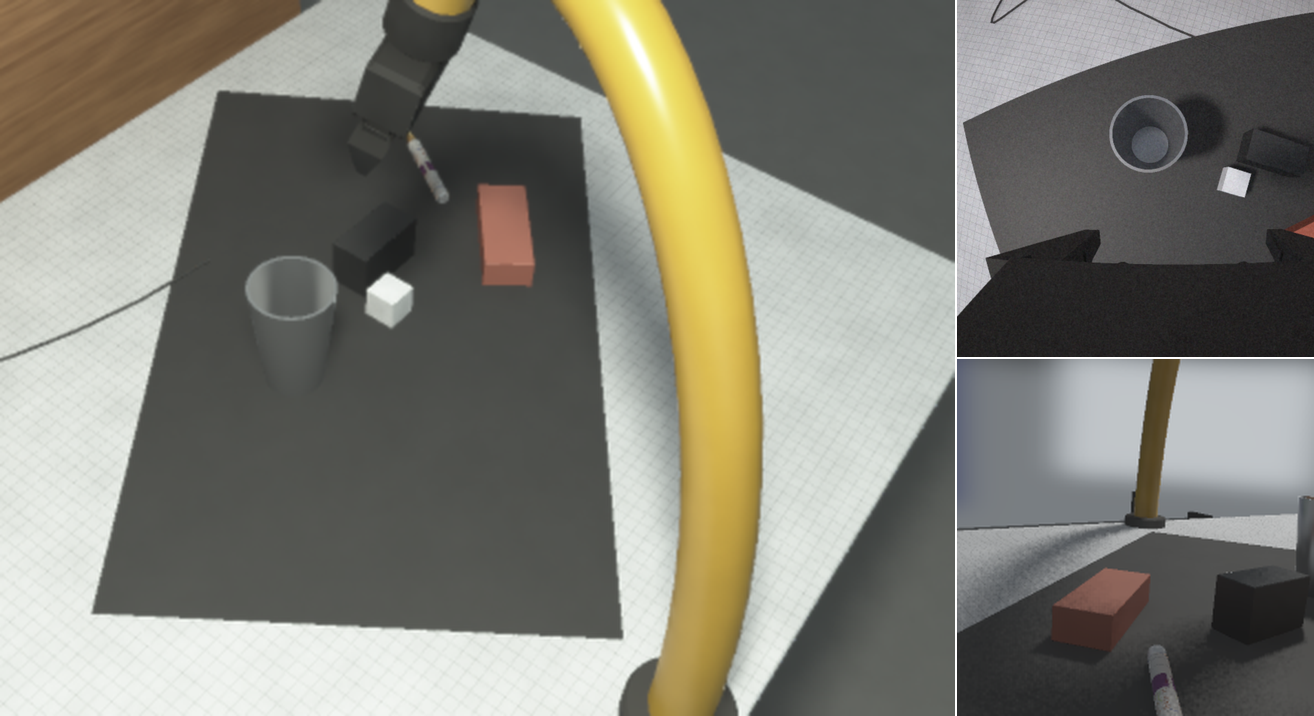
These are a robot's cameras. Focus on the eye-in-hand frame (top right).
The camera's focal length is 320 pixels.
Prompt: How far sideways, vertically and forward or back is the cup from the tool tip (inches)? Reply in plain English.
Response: Estimate: 1.8 inches to the left, 0.4 inches up and 11.6 inches forward.

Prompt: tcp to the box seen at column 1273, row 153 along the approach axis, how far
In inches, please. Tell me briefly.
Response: Estimated 10.0 inches.

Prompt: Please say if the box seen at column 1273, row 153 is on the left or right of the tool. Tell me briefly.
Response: Hmm, right.

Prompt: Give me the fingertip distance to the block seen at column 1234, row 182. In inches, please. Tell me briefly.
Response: Approximately 10.7 inches.

